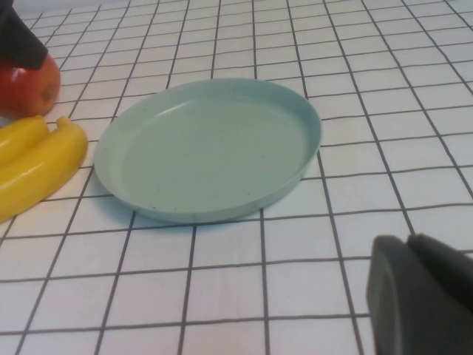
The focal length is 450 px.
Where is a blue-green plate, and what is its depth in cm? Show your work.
Pixel: (209, 151)
Endpoints: (96, 168), (321, 133)
Apparent span = √((321 - 96)² + (168 - 133)²) = 228 px
Actual span ≈ 18.6 cm
Distance from the camera = focal length · actual span / apparent span = 450 · 18.6 / 228 = 36.7 cm
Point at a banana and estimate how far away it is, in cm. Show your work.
Pixel: (37, 174)
Endpoints: (22, 153), (54, 191)
Apparent span = √((54 - 22)² + (191 - 153)²) = 50 px
Actual span ≈ 3.9 cm
Distance from the camera = focal length · actual span / apparent span = 450 · 3.9 / 50 = 35.1 cm
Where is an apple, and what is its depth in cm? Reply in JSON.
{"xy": [28, 90], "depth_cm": 42.7}
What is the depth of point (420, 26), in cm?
51.9
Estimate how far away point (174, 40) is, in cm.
58.4
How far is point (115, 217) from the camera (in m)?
0.344
